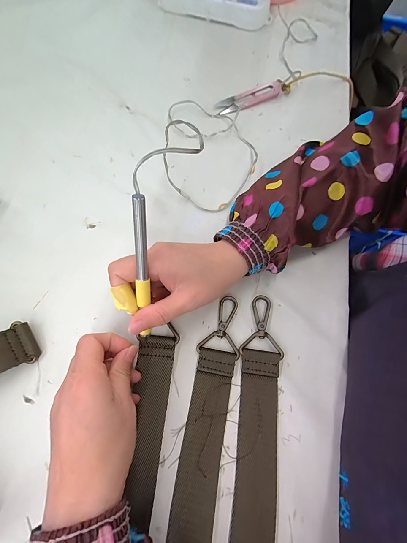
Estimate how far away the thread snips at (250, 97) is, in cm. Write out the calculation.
Endpoints: (215, 110), (286, 85)
Actual size ~ 10.9 cm
Size in the image = sqrt((286 - 215)**2 + (110 - 85)**2) = 75 px
Focal length ~ 250 px
Depth = focal length * actual size / size in the image = 250 * 10.9 / 75 = 36.3 cm
